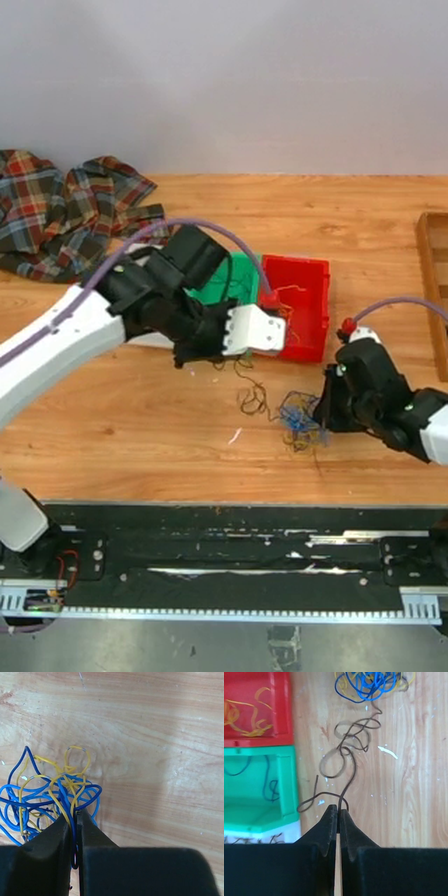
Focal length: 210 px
From this vantage point, how far off is the point at [48, 714]?
A: 60.1 centimeters B: 16.4 centimeters C: 114.8 centimeters D: 31.4 centimeters
B
i need the depth for the point at [185, 750]
A: 15.0 centimeters B: 10.5 centimeters C: 7.4 centimeters
A
How far away from the viewer does the point at [111, 816] sit?
A: 63.2 centimeters B: 33.1 centimeters C: 17.3 centimeters
C
How far back from the lens is the point at [173, 740]?
A: 8.3 centimeters B: 27.2 centimeters C: 4.6 centimeters D: 15.0 centimeters
D
